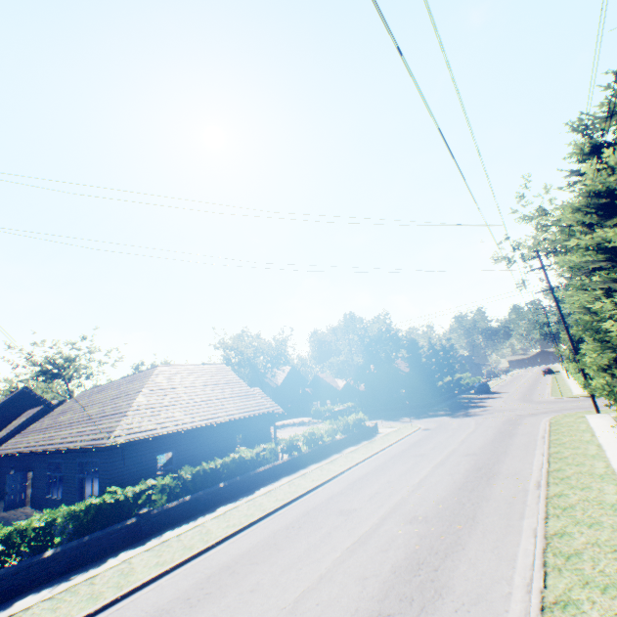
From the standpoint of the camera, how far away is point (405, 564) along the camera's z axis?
295 inches

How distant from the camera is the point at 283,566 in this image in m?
8.27

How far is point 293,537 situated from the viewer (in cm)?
990

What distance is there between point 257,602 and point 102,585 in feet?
16.4

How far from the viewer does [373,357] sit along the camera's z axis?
47360mm

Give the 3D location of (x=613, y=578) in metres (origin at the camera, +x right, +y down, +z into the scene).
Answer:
(5.70, 5.08, 5.86)

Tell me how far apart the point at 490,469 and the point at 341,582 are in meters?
9.23

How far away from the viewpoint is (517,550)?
740cm

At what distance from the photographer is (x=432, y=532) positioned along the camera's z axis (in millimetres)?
8818

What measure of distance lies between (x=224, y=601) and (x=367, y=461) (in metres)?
12.5

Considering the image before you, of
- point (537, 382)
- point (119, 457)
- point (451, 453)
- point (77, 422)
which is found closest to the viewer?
point (119, 457)

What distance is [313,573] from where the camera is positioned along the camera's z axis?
305 inches

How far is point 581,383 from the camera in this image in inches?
1326

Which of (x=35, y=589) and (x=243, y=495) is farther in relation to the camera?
(x=243, y=495)

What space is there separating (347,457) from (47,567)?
14520 millimetres

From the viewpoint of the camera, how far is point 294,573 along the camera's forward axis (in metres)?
7.87

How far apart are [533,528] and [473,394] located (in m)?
45.7

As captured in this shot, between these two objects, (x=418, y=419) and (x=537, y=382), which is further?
(x=537, y=382)

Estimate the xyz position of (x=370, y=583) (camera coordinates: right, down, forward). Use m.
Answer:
(1.38, 6.22, 7.01)

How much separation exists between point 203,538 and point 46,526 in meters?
5.08

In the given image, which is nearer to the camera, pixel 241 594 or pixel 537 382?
pixel 241 594

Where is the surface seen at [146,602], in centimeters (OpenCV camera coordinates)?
(-400, 729, 765)

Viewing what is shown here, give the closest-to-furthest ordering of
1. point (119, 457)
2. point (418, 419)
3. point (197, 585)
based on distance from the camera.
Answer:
point (197, 585) → point (119, 457) → point (418, 419)
